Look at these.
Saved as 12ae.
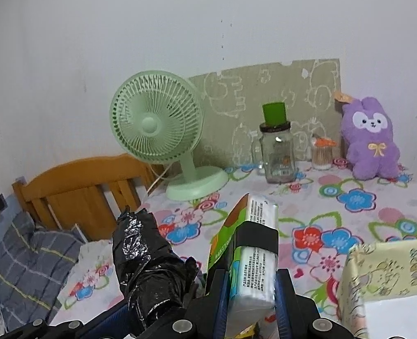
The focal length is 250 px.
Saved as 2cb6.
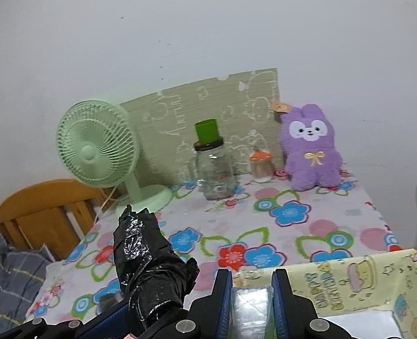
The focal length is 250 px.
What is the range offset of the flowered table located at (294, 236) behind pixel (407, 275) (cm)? ~22.4 centimetres
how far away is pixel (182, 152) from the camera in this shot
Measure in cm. ~73.7 centimetres
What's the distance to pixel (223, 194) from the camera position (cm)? ~59.9 centimetres
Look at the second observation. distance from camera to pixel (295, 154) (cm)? ~55.4 centimetres
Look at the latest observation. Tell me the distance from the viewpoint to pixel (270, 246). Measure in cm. ~39.8 centimetres
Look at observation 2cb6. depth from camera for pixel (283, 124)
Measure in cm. ~59.9 centimetres
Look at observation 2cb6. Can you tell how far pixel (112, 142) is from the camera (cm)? ~51.6 centimetres
